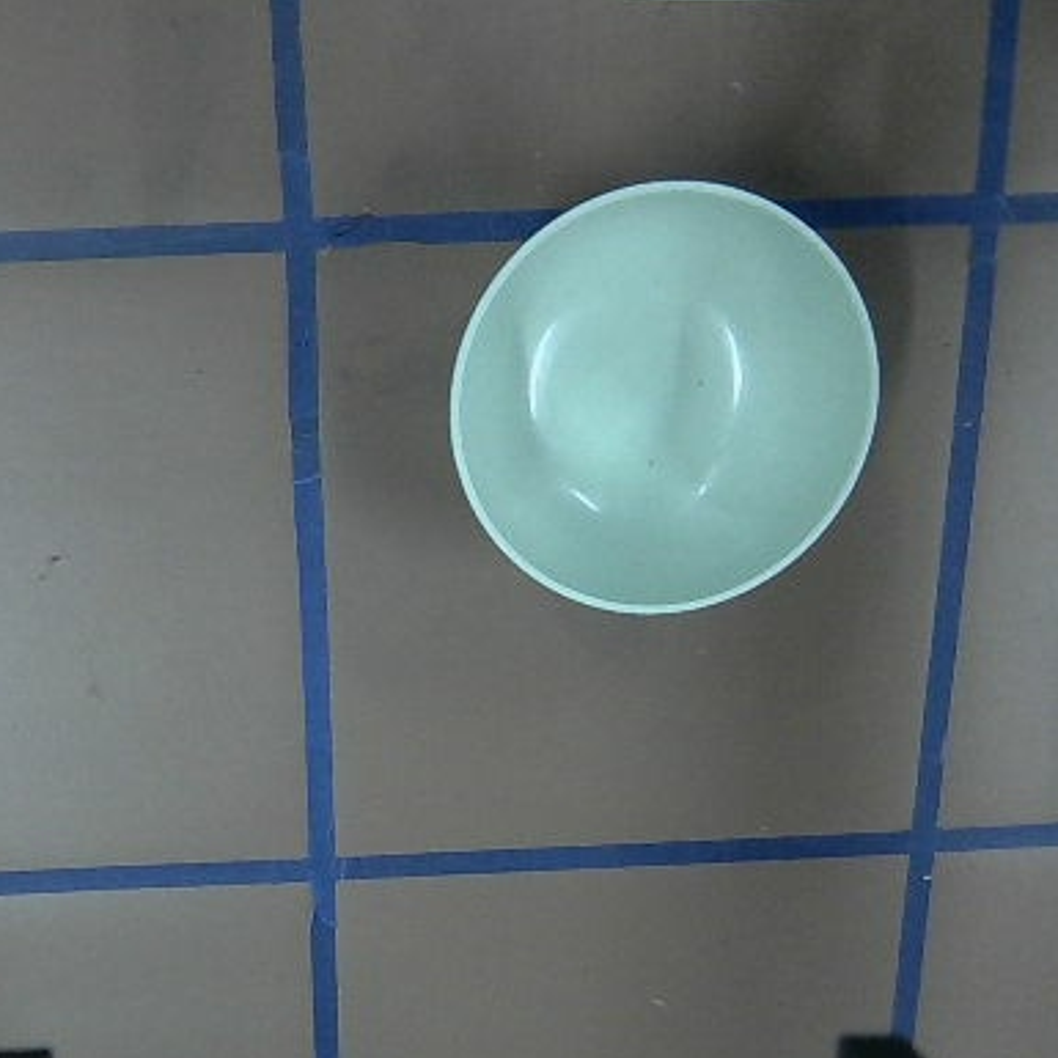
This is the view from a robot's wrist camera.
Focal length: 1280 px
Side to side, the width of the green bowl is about 5 inches.
